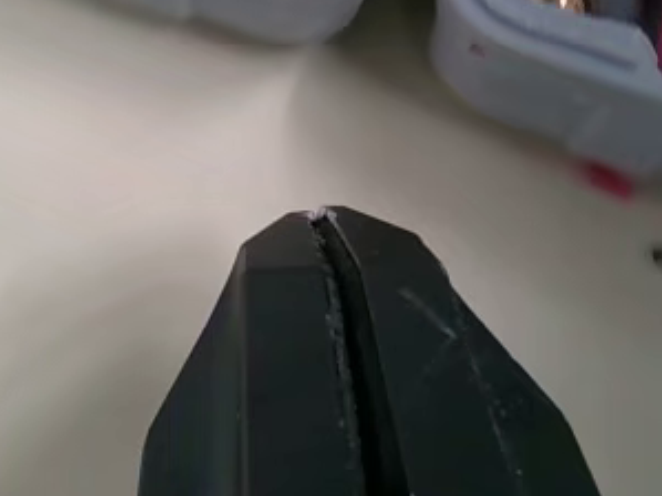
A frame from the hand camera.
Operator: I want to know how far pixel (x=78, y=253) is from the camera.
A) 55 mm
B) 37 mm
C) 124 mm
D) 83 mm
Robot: C
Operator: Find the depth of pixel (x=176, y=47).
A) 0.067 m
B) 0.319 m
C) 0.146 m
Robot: C
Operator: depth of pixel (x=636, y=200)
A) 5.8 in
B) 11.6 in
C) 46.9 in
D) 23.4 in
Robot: A
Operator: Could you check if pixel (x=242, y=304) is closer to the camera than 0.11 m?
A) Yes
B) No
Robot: A
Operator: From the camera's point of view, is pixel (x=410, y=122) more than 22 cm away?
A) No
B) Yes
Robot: A
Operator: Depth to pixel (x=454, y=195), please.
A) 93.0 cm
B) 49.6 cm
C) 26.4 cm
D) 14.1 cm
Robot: D
